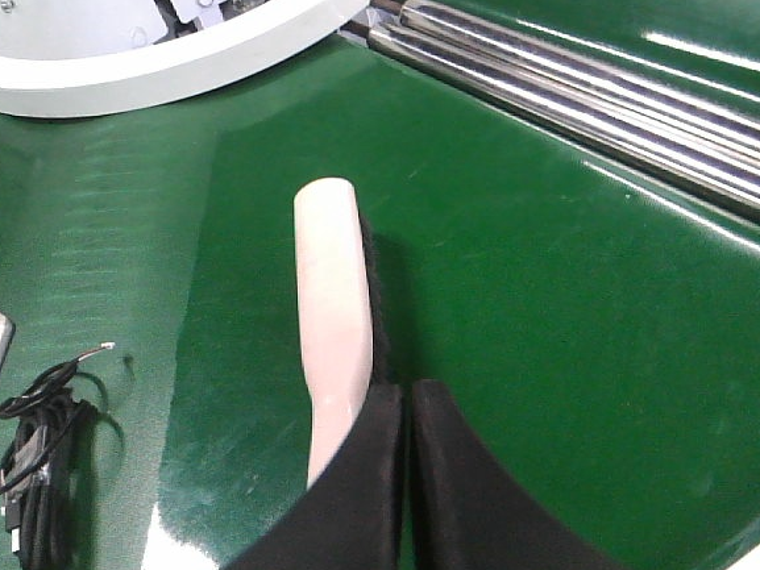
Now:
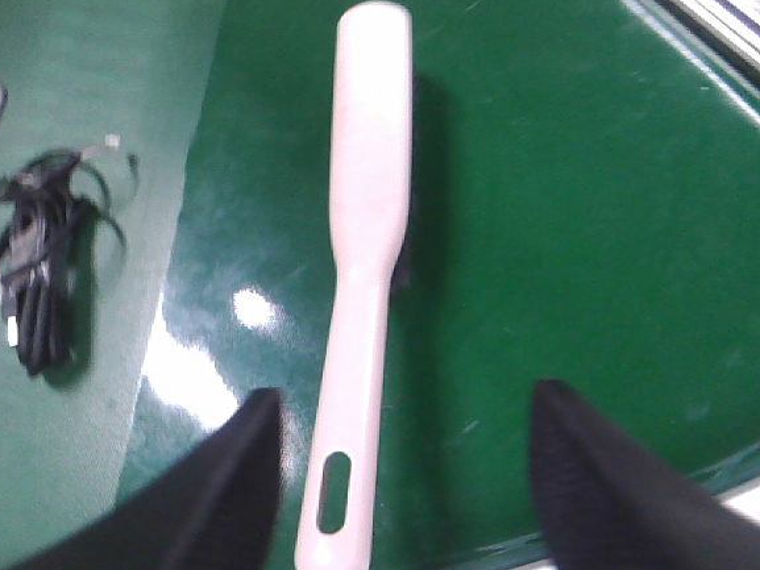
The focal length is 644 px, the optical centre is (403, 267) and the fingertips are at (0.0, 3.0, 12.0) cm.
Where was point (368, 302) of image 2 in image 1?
[343, 424]
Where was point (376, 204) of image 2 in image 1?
[342, 338]
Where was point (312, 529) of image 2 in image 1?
out of view
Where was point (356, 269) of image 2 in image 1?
[329, 398]
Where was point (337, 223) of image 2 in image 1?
[309, 362]
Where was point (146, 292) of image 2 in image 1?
[145, 482]
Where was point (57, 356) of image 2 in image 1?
[58, 556]
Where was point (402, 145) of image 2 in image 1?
[360, 284]
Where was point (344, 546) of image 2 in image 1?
out of view
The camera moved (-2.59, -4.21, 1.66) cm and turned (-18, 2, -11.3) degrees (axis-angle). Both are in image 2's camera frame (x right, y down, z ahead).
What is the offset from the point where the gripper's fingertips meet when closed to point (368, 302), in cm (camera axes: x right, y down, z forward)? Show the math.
In image 1: (343, 424)
Lens distortion: small
Corrected for the turn = (343, 424) rotated by (18, -2, 11.3) degrees = (313, 203)
Shift in y = 203 − 302 = -99 px
Pixels from centre = 203 − 267 = -64 px
Depth = (focal length × move down − pixels from centre × move ahead) / shift = (644 × (-4.21) − (-64) × 1.66) / (-99) = (-2711.24 − (-106.24)) / (-99) = -2605 / (-99) = 26.3 cm
Right of the camera = (x − centre x) × depth / focal length = (368 − 403) × 26.3 / 644 = -1.4 cm
Down from the camera = (y − centre y) × depth / focal length = (302 − 267) × 26.3 / 644 = 1.4 cm
Offset = (right, down, depth) − fingertips = (-1.4, 1.4, 26.3) − (0.0, 3.0, 12.0) = (-1.4, -1.6, 14.3) cm
If I closed now, would that point be between the fingertips? no
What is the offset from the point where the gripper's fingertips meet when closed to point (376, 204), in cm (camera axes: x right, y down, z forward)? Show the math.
In image 1: (342, 338)
Lens distortion: small
Corrected for the turn = (342, 338) rotated by (18, -2, 11.3) degrees = (325, 119)
Shift in y = 119 − 204 = -85 px
Pixels from centre = 119 − 267 = -148 px
Depth = (focal length × move down − pixels from centre × move ahead) / shift = (644 × (-4.21) − (-148) × 1.66) / (-85) = (-2711.24 − (-245.68)) / (-85) = -2465.56 / (-85) = 29.0 cm
Right of the camera = (x − centre x) × depth / focal length = (376 − 403) × 29.0 / 644 = -1.2 cm
Down from the camera = (y − centre y) × depth / focal length = (204 − 267) × 29.0 / 644 = -2.8 cm
Offset = (right, down, depth) − fingertips = (-1.2, -2.8, 29.0) − (0.0, 3.0, 12.0) = (-1.2, -5.8, 17.0) cm
If I closed now, would that point be between the fingertips? no
